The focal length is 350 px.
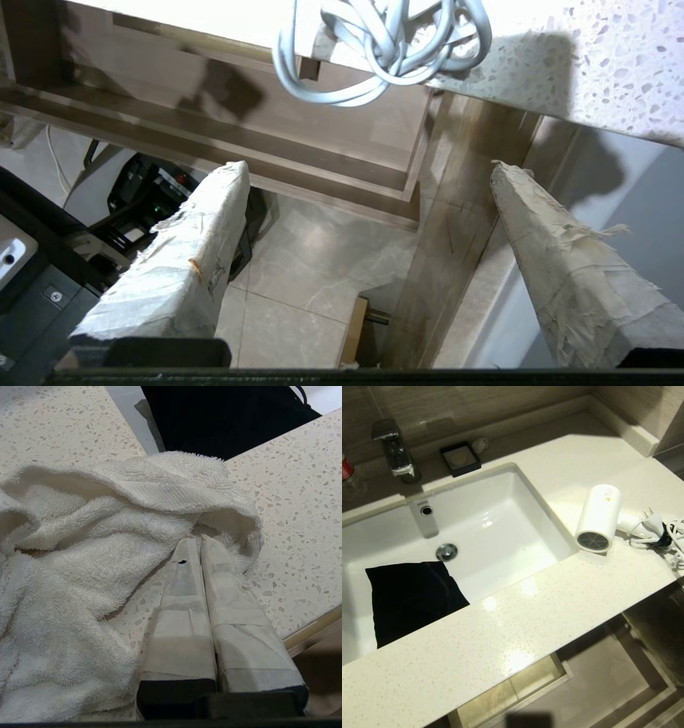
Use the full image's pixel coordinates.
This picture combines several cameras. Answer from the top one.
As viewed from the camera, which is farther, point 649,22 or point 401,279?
point 401,279

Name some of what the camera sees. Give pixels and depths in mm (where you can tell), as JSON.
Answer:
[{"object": "cord", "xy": [385, 51]}, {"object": "open drawer", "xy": [321, 134], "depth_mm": 782}]

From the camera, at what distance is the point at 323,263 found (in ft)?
4.25

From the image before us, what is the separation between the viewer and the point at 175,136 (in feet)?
2.57

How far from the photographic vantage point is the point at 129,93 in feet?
2.86

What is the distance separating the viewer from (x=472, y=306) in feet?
1.58

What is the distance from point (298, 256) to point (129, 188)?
1.986ft

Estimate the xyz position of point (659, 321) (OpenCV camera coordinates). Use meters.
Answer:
(0.058, 0.023, 0.063)

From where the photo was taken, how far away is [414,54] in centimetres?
15.6

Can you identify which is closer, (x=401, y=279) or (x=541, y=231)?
(x=541, y=231)

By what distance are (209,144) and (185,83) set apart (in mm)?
177

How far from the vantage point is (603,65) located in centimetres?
16.0

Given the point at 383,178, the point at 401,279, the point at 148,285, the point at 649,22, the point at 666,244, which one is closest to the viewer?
the point at 148,285

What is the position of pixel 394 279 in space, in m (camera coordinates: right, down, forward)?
(0.183, 0.307, 1.248)

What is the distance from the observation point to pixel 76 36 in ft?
2.77

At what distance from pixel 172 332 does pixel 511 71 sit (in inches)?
7.17

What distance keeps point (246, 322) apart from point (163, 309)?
1.52 meters

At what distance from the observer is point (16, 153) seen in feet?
4.81
